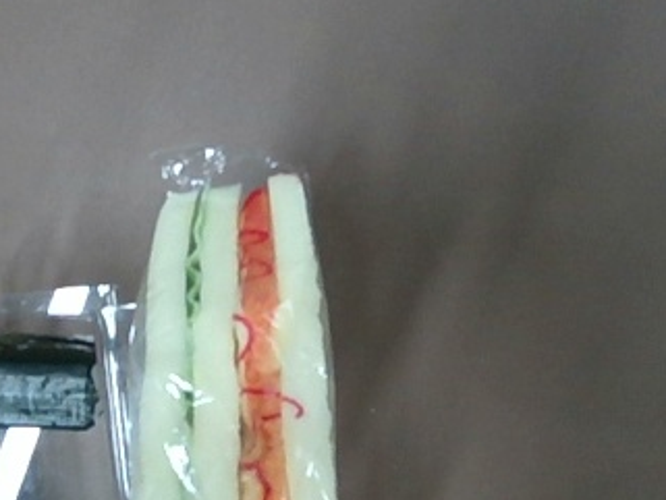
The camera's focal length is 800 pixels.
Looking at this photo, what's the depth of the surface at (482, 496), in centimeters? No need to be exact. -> 44 cm
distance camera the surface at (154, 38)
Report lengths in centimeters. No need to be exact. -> 41 cm
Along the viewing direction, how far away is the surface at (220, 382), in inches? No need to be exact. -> 8 in
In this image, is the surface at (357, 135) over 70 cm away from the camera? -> No
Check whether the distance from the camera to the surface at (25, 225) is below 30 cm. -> No
